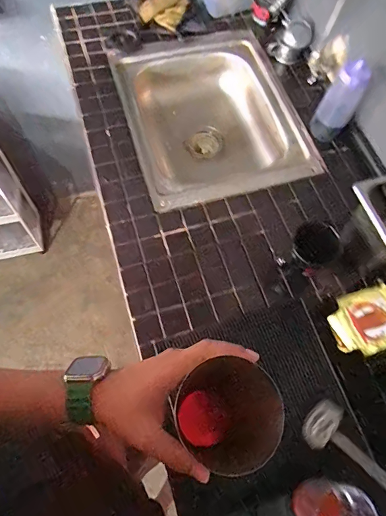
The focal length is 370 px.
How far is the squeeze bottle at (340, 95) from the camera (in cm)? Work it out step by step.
Endpoints: (364, 60), (317, 140)
Actual size ~ 20.1 cm
Size in pixels = sqrt((364 - 317)**2 + (140 - 60)**2) = 93 px
Depth = focal length * actual size / size in pixels = 370 * 20.1 / 93 = 80.0 cm
